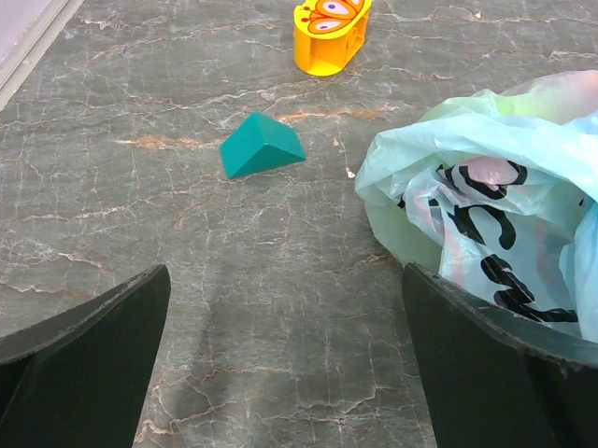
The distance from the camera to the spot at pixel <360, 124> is 263 millimetres.
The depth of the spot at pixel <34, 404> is 69 millimetres.
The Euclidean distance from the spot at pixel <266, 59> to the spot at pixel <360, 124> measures 86 millimetres.
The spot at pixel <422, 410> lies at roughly 185 millimetres from the camera.
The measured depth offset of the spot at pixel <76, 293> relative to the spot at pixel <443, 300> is 92 millimetres.
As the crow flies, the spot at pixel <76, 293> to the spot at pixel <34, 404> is 152 millimetres.
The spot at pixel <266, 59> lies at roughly 288 millimetres from the camera.
